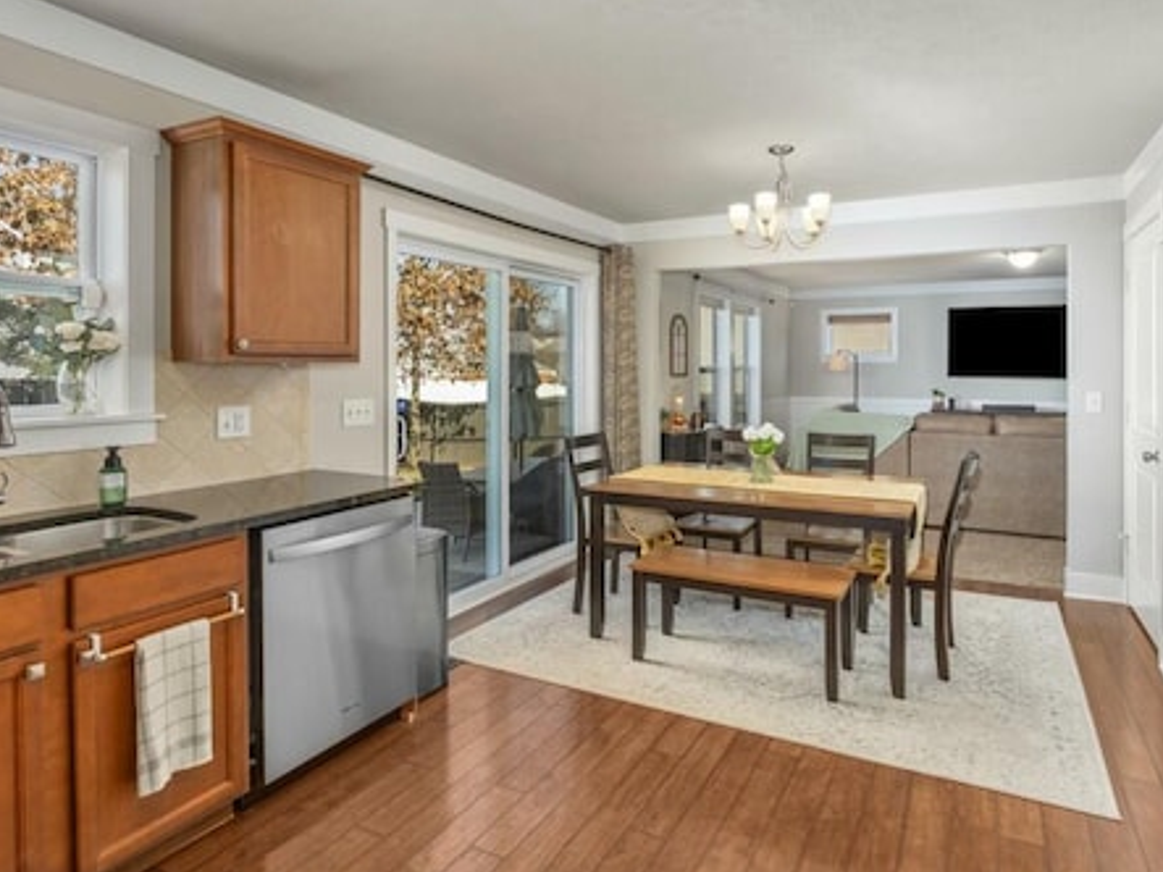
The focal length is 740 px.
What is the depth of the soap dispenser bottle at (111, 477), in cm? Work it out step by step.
Opposite edges: (113, 446), (113, 509)
Real size: about 20.1 cm
Size in the image = 509 - 446 = 63 px
Distance from the camera = focal length * real size / size in the image = 740 * 20.1 / 63 = 236.1 cm
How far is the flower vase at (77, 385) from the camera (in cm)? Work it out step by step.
Opposite edges: (75, 364), (75, 414)
Real size: about 17.1 cm
Size in the image = 414 - 364 = 50 px
Distance from the camera = focal length * real size / size in the image = 740 * 17.1 / 50 = 253.1 cm
